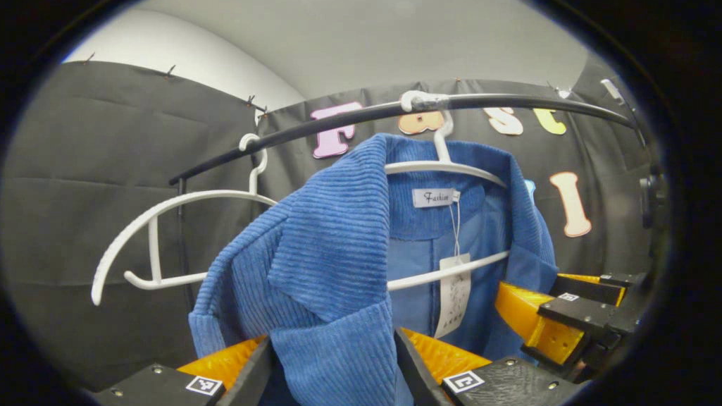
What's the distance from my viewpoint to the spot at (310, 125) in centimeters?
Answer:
24.4 centimetres
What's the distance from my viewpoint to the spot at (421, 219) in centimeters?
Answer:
18.2 centimetres
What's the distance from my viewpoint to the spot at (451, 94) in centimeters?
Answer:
97.5 centimetres
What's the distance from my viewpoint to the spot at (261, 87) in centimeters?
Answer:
169.0 centimetres
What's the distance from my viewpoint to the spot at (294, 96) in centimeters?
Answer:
221.2 centimetres
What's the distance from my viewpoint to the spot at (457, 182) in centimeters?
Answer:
19.7 centimetres
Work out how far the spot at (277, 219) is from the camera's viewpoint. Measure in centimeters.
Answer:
11.8 centimetres
